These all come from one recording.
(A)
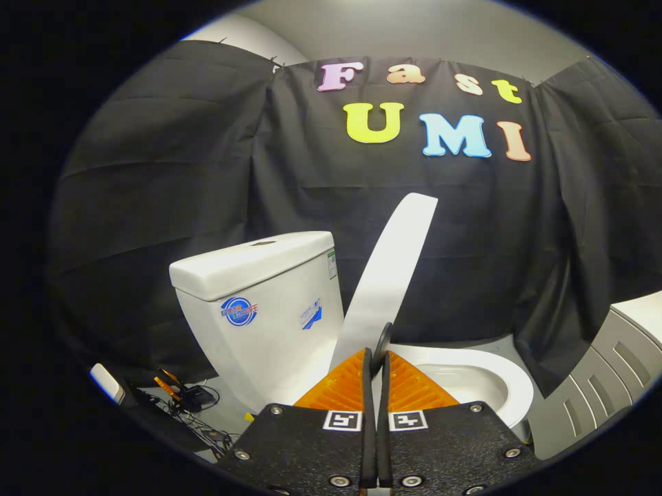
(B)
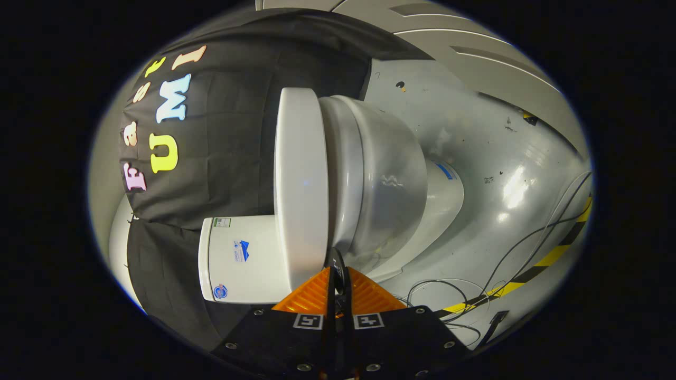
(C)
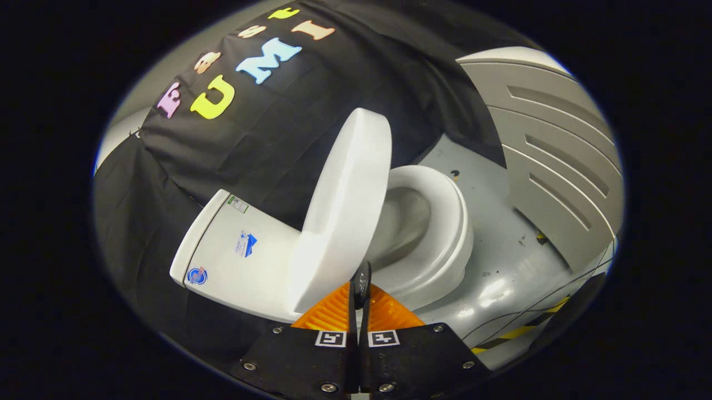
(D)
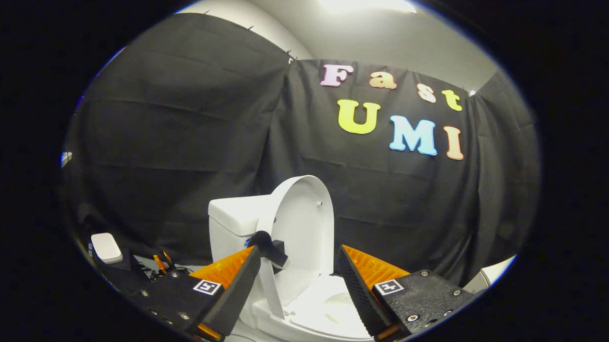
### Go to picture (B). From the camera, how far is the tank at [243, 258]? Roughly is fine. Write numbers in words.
thirty-eight centimetres

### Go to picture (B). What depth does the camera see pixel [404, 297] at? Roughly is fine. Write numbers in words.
forty-six centimetres

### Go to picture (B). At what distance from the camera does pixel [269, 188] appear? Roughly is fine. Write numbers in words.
one hundred one centimetres

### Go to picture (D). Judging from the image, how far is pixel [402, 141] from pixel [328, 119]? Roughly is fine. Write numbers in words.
fifty-four centimetres

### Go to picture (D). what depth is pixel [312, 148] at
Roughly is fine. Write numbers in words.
one hundred seven centimetres

